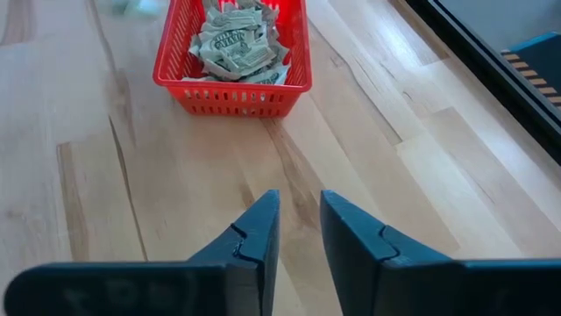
Measured in the wrist cam image, the red basket near (207, 97)'s vertical distance from the end effector's aim line is 2 cm up.
I need to move sideways to line up with the red basket near (207, 97), and the move is 7 cm left.
Depth-wise, along the approach, the red basket near (207, 97) lies in front of the fingers by 13 cm.
